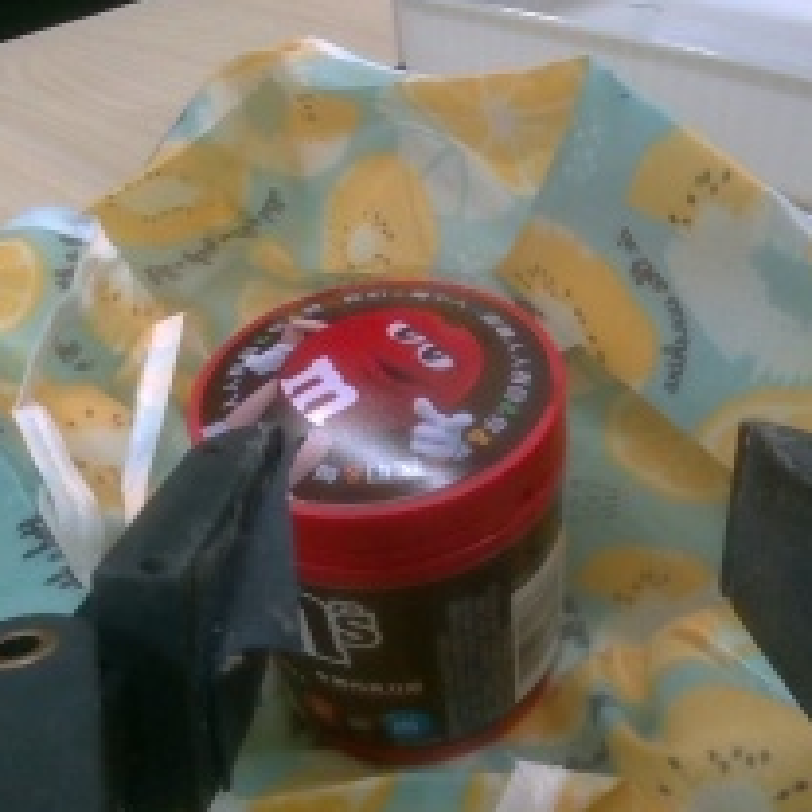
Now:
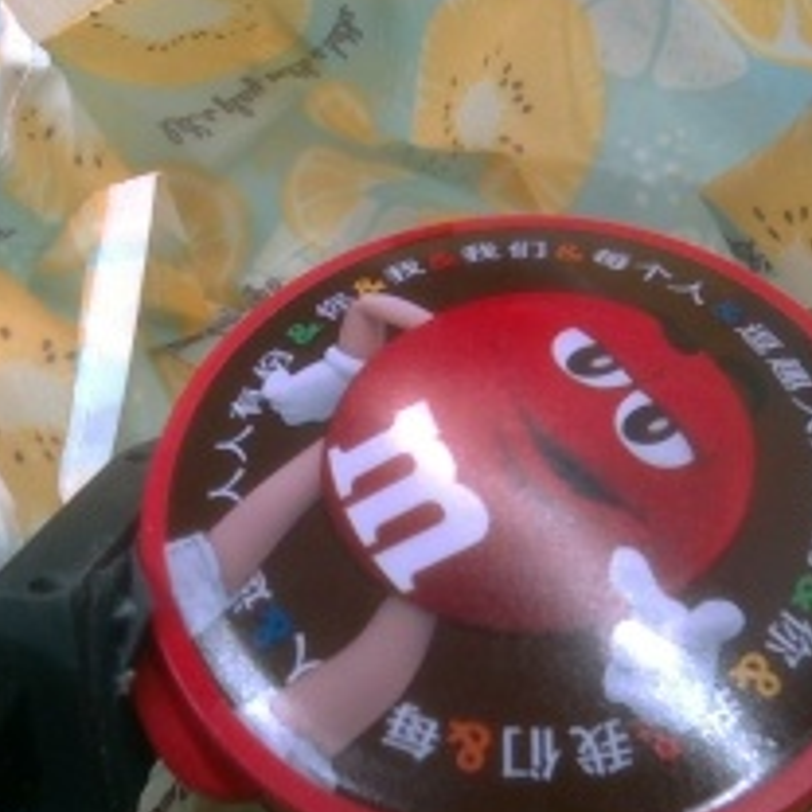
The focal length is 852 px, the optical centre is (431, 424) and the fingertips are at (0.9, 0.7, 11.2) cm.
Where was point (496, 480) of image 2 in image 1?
[361, 381]
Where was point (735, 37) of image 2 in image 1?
[504, 187]
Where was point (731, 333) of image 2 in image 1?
[477, 318]
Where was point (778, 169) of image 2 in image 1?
[522, 250]
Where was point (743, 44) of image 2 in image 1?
[509, 191]
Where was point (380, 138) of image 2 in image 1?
[300, 272]
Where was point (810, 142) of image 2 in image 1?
[531, 232]
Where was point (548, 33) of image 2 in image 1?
[400, 194]
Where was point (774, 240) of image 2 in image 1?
[529, 288]
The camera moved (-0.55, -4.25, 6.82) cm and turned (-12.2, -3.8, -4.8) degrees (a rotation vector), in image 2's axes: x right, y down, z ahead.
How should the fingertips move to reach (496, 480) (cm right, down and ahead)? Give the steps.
In image 1: (361, 381)
Lens distortion: small
Corrected for the turn = (361, 381) rotated by (12.2, 3.8, 4.8) degrees = (428, 191)
Disparity in y = 191 − 480 = -289 px
Pixels from centre = 191 − 424 = -233 px
Depth = (focal length × move down − pixels from centre × move ahead) ÷ disparity = (852 × (-4.25) − (-233) × 6.82) ÷ (-289) = (-3621 − (-1589.06)) ÷ (-289) = -2031.94 ÷ (-289) = 7.0 cm
Right of the camera = (x − centre x) × depth ÷ focal length = (496 − 431) × 7.0 ÷ 852 = 0.5 cm
Down from the camera = (y − centre y) × depth ÷ focal length = (480 − 424) × 7.0 ÷ 852 = 0.5 cm
Offset = (right, down, depth) − fingertips = (0.5, 0.5, 7.0) − (0.9, 0.7, 11.2) = (-0.4, -0.2, -4.2) cm
Would the fingertips close on that exact spot? maybe
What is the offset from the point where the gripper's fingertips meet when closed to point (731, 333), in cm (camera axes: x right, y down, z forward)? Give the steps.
In image 1: (477, 318)
Lens distortion: small
Corrected for the turn = (477, 318) rotated by (12.2, 3.8, 4.8) degrees = (555, 132)
Disparity in y = 132 − 333 = -201 px
Pixels from centre = 132 − 424 = -292 px
Depth = (focal length × move down − pixels from centre × move ahead) ÷ disparity = (852 × (-4.25) − (-292) × 6.82) ÷ (-201) = (-3621 − (-1991.44)) ÷ (-201) = -1629.56 ÷ (-201) = 8.1 cm
Right of the camera = (x − centre x) × depth ÷ focal length = (731 − 431) × 8.1 ÷ 852 = 2.9 cm
Down from the camera = (y − centre y) × depth ÷ focal length = (333 − 424) × 8.1 ÷ 852 = -0.9 cm
Offset = (right, down, depth) − fingertips = (2.9, -0.9, 8.1) − (0.9, 0.7, 11.2) = (2.0, -1.6, -3.1) cm
Would the fingertips close on that exact spot? no
